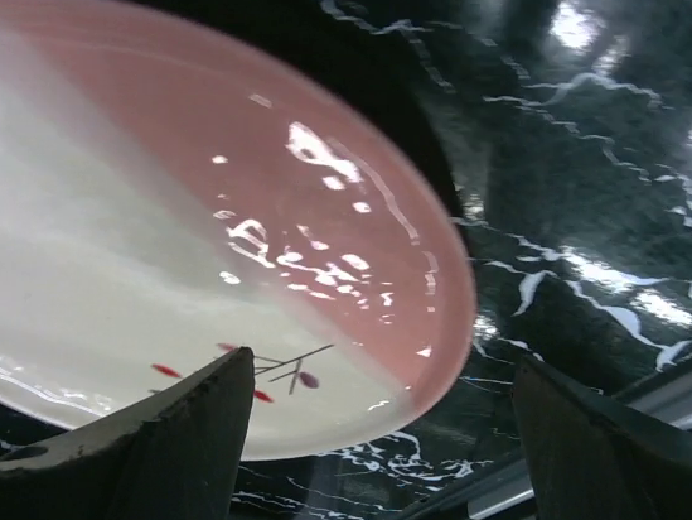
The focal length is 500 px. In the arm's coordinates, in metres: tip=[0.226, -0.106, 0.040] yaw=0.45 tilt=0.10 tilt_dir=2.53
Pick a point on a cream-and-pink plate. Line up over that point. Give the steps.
Cream-and-pink plate: at (184, 202)
Going straight down, the gripper lands at: (382, 298)
Gap right in the image ≈ -0.059 m
Gap up in the image ≈ 0.036 m
Image right, in the arm's axes = (cos(yaw), sin(yaw)) = (cos(0.45), sin(0.45)) = (0.900, 0.435)
Image up, in the arm's axes = (-sin(yaw), cos(yaw)) = (-0.435, 0.900)
Move = gap right * image right + gap up * image up = -0.059 * (0.900, 0.435) + 0.036 * (-0.435, 0.900) = (-0.069, 0.007) m
New position = tip + move = (0.226, -0.106) + (-0.069, 0.007) = (0.157, -0.099) m
Distance to move = sqrt((-0.069)^2 + 0.007^2) = 0.069 m
Lined up before moving (within 0.02 m)? 0.069 >= 0.02, so no
